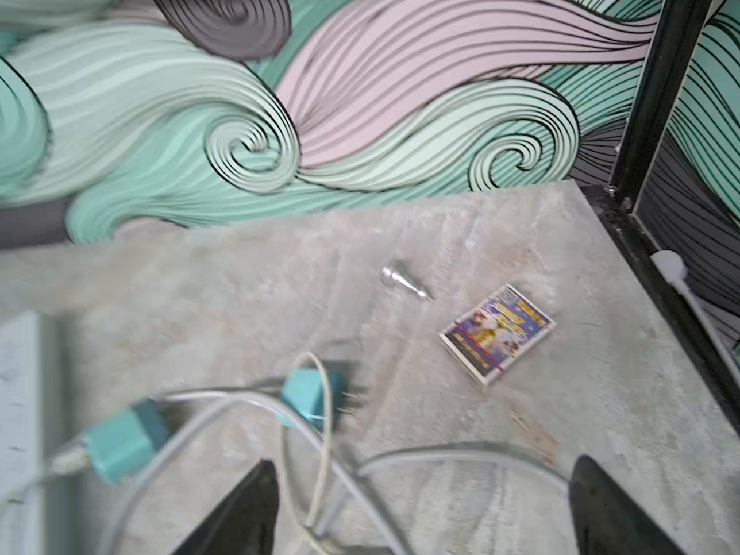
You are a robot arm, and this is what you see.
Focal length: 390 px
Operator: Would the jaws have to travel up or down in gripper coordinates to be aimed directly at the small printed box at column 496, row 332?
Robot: down
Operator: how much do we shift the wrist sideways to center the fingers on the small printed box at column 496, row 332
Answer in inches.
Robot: right 2.8 inches
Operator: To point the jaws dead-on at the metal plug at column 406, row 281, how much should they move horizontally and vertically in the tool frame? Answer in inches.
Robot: left 0.5 inches / down 4.5 inches
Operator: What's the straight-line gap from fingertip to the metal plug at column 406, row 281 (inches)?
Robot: 12.3 inches
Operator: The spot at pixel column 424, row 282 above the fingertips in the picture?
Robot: yes
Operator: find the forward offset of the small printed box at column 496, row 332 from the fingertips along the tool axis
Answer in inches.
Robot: 9.0 inches
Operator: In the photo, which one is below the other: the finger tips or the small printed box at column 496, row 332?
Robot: the finger tips
